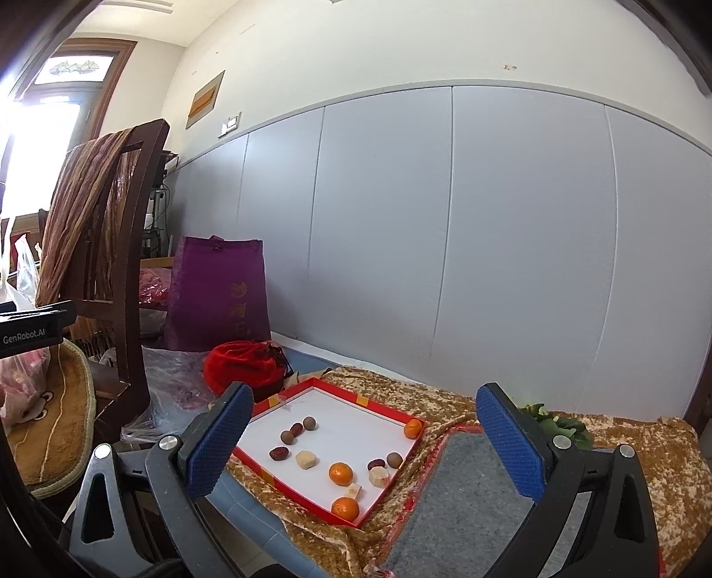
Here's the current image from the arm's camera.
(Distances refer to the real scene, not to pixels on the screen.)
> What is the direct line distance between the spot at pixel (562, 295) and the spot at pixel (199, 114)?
About 1868 millimetres.
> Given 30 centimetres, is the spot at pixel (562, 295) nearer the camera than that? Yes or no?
No.
